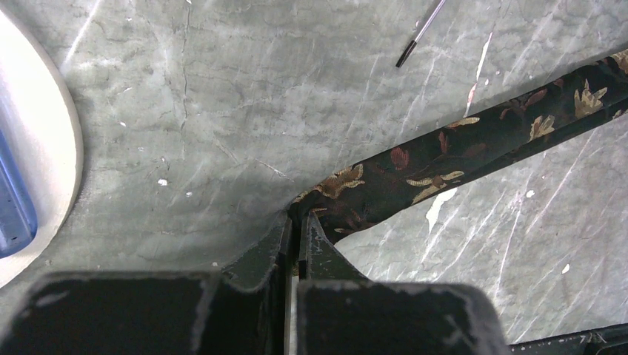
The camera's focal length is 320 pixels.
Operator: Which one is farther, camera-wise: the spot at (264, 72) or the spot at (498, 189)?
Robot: spot at (498, 189)
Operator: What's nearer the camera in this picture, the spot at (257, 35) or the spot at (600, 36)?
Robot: spot at (257, 35)
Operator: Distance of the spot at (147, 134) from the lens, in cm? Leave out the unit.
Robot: 12.0
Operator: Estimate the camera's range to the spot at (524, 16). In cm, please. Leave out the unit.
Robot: 17.5
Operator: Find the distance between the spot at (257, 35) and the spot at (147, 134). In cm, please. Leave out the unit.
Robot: 5.7
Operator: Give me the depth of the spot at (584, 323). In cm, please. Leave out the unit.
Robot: 32.0
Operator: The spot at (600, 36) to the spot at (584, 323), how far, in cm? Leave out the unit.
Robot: 28.0
